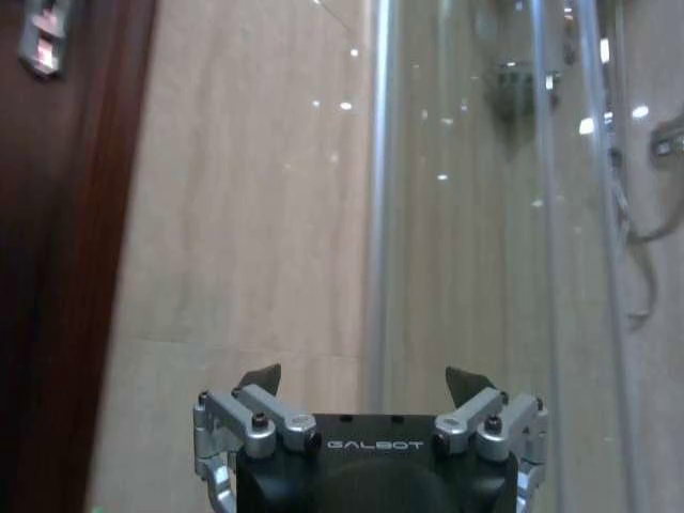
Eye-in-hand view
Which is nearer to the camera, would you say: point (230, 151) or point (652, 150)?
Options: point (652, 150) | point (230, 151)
point (230, 151)
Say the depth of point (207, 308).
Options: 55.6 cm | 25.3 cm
55.6 cm
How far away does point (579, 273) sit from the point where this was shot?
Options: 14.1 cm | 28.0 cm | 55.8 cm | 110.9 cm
55.8 cm
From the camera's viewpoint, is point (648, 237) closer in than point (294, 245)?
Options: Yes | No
No
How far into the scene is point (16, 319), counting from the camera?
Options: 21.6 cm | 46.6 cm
46.6 cm
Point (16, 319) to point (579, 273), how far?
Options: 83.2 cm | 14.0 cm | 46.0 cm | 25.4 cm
83.2 cm
